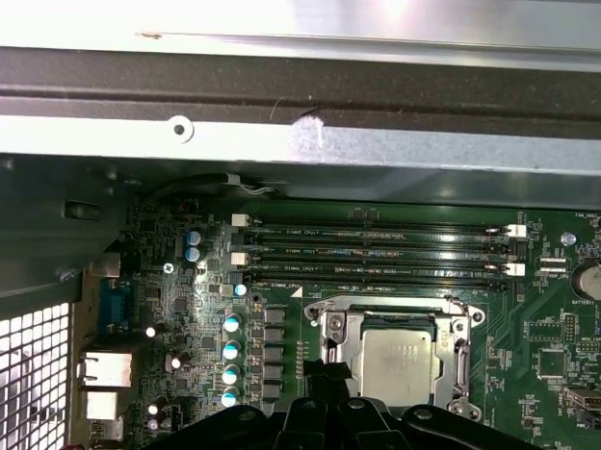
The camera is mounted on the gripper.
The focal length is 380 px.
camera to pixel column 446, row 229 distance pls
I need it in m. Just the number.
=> 0.215
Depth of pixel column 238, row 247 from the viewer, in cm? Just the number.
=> 20.0
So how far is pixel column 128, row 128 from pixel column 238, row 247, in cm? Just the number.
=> 13.5
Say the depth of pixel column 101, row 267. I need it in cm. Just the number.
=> 18.9
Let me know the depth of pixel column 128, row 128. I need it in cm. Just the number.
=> 6.8
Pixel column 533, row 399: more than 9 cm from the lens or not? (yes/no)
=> Yes
